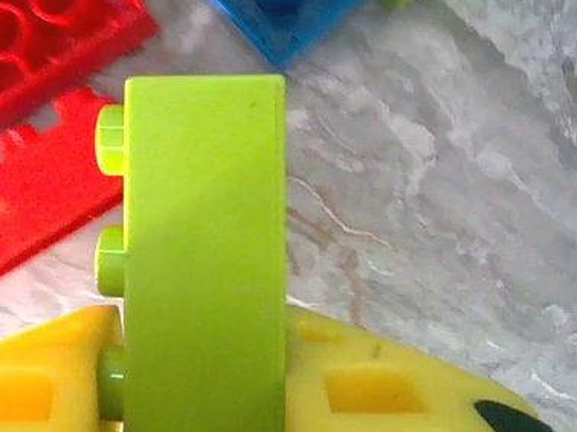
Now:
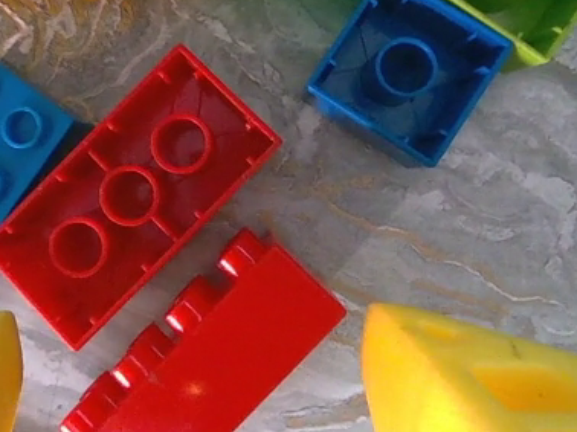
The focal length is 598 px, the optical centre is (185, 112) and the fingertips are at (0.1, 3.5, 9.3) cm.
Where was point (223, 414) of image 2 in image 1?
[19, 234]
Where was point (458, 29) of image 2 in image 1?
out of view
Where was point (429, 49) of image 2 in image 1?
out of view
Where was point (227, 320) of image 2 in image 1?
[44, 154]
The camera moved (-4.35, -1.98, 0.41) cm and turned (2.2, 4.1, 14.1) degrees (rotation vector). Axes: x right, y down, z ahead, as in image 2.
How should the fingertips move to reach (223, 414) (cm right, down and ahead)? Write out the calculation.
In image 1: (19, 234)
Lens distortion: small
Corrected for the turn = (19, 234) rotated by (-2.2, -4.1, -14.1) degrees = (9, 304)
Disparity in x = 9 - 223 = -214 px
Pixels from centre = 9 - 185 = -176 px
Depth = (focal length * move right - pixels from centre * move ahead) / disparity = (598 * (-4.35) - (-176) * 0.41) / (-214) = (-2601.3 - (-72.16)) / (-214) = -2529.14 / (-214) = 11.8 cm
Right of the camera = (x - centre x) * depth / focal length = (223 - 185) * 11.8 / 598 = 0.7 cm
Down from the camera = (y - centre y) * depth / focal length = (414 - 112) * 11.8 / 598 = 6.0 cm
Offset = (right, down, depth) - fingertips = (0.7, 6.0, 11.8) - (0.1, 3.5, 9.3) = (0.6, 2.5, 2.5) cm
Between the fingers? no
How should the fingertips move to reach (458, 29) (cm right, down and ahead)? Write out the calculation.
In image 1: out of view, so can't triangulate
Depth ≈ 12.9 cm
Right of the camera = (x - centre x) * depth / focal length = (458 - 185) * 12.9 / 598 = 5.9 cm
Down from the camera = (y - centre y) * depth / focal length = (29 - 112) * 12.9 / 598 = -1.8 cm
Offset = (right, down, depth) - fingertips = (5.9, -1.8, 12.9) - (0.1, 3.5, 9.3) = (5.8, -5.3, 3.6) cm
Between the fingers? no
